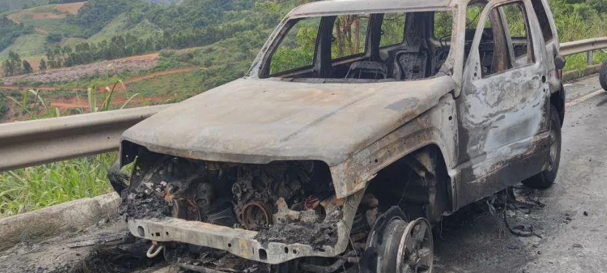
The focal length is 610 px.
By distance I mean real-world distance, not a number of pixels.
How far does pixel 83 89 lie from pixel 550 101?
469 cm

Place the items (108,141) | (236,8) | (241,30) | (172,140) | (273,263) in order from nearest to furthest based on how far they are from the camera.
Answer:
(273,263) → (172,140) → (108,141) → (241,30) → (236,8)

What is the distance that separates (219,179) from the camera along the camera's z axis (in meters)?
3.72

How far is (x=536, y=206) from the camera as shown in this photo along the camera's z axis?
16.5 feet

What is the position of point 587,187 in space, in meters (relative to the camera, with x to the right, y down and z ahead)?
(2.65, 0.48, 5.52)

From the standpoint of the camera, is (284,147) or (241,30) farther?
(241,30)

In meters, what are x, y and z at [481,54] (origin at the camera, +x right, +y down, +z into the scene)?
(1.41, -0.65, 4.72)

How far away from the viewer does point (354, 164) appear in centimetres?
299

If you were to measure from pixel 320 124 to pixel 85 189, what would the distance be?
2787 mm

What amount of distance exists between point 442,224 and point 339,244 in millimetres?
1899

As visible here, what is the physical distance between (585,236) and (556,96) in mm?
1601

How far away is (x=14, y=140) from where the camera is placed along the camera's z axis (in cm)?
436

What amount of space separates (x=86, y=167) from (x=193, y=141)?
2.58 meters

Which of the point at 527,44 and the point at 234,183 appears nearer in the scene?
the point at 234,183

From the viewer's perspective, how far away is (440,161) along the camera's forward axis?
375cm

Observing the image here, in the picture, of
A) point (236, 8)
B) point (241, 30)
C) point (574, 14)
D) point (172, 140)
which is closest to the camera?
point (172, 140)

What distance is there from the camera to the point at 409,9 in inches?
174

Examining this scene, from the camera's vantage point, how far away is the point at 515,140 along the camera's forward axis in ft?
14.9

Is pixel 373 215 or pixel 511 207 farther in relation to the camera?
pixel 511 207

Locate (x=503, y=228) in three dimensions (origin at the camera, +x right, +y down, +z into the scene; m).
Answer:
(1.50, 0.70, 4.50)

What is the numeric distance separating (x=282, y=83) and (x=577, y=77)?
10.1 meters

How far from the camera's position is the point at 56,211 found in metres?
4.61

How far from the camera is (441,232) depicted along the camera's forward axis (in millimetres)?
4432
